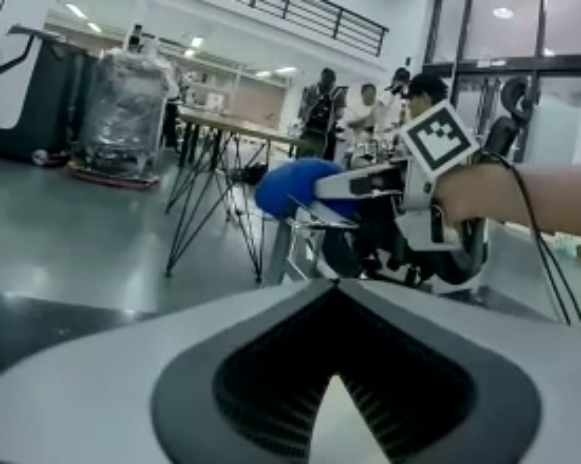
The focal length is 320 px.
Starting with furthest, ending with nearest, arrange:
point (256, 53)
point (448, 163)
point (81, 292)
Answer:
point (256, 53) > point (81, 292) > point (448, 163)

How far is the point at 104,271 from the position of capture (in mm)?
1407

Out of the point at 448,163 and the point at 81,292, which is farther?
the point at 81,292

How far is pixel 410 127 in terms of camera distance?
30.6 cm

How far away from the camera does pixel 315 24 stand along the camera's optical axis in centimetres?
560.5

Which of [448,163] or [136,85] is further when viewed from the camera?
[136,85]

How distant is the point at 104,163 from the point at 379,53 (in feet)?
20.824

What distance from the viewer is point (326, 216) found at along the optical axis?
388 millimetres

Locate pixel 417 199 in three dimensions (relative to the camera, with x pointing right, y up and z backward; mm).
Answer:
(133, 30, -322)

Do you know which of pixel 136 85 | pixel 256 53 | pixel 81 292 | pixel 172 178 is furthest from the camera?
pixel 256 53

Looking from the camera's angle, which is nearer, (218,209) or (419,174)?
(419,174)

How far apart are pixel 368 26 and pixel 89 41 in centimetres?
657.5

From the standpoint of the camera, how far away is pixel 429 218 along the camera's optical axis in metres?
0.338

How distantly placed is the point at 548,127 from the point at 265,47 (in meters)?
5.371

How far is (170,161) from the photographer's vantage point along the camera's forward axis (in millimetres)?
3723

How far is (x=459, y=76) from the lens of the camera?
4.989 meters

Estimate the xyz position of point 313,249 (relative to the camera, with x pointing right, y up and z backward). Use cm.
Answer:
(2.5, -2.0, -35.7)

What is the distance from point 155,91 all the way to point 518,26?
219.21 inches

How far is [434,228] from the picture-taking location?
1.123 ft

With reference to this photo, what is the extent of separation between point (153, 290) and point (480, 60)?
5958 millimetres

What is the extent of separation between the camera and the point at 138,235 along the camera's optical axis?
182.8cm

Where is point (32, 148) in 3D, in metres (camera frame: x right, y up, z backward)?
(-2.088, 0.522, -2.202)

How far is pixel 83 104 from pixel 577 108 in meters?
6.089
